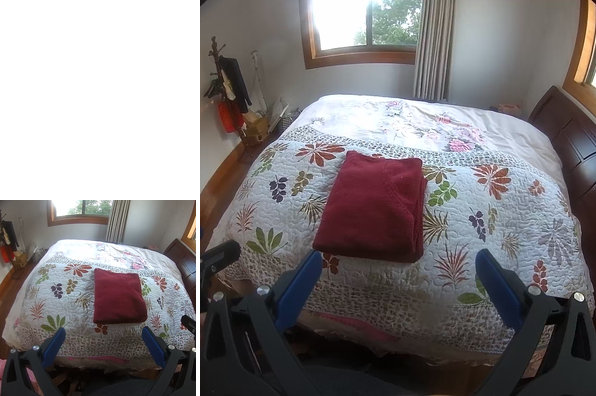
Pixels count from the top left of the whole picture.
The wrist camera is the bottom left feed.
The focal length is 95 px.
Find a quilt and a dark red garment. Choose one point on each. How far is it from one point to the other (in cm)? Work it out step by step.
Quilt: at (57, 293), depth ≈ 43.7 cm
Dark red garment: at (119, 296), depth ≈ 41.0 cm
Gap across the image ≈ 30.0 cm
Depth gap = 43.7 − 41.0 = 2.7 cm
Distance = √(gap across the image² + depth gap²) = √(30.0² + 2.7²) = 30.1 cm
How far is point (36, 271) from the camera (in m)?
0.508
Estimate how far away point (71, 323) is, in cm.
41.1
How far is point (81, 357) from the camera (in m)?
0.453
